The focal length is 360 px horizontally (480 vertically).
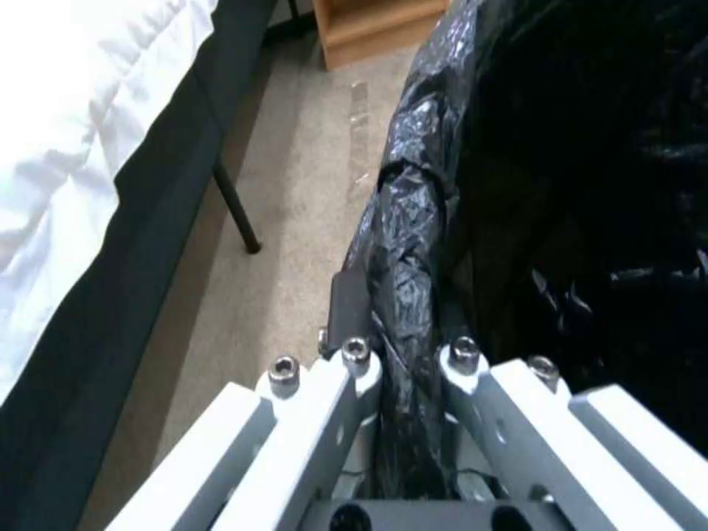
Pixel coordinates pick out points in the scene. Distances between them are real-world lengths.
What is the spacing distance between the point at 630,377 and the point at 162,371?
25.52 inches

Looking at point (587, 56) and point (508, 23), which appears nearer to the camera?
point (508, 23)

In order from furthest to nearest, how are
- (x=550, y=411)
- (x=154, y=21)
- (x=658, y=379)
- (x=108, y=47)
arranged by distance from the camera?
(x=154, y=21)
(x=108, y=47)
(x=658, y=379)
(x=550, y=411)

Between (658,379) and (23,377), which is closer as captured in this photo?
(658,379)

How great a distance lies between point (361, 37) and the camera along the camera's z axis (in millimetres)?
1134

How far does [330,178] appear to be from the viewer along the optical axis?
0.832 metres

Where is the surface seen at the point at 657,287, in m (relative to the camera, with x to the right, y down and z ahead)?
(0.161, 0.008, 0.190)

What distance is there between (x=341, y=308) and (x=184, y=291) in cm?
70.6

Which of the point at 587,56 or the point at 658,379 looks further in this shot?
the point at 658,379

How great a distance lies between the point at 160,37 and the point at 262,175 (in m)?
0.525

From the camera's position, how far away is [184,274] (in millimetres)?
756

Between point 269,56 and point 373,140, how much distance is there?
73.6 centimetres

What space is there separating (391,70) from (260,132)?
40.9 cm

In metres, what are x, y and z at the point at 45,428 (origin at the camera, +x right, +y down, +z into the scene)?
(-0.225, 0.089, 0.262)

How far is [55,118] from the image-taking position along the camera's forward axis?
23.6cm

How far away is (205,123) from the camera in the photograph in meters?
0.556

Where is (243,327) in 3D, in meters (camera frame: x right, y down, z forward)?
(-0.194, 0.081, 0.636)

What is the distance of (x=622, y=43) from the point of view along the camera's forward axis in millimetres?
150

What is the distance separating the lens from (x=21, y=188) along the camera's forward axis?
8.48 inches

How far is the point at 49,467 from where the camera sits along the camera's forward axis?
26.4 cm

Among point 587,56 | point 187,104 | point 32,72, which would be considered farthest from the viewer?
point 187,104

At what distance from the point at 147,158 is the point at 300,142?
57.5cm

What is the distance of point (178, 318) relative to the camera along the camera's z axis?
0.687 metres
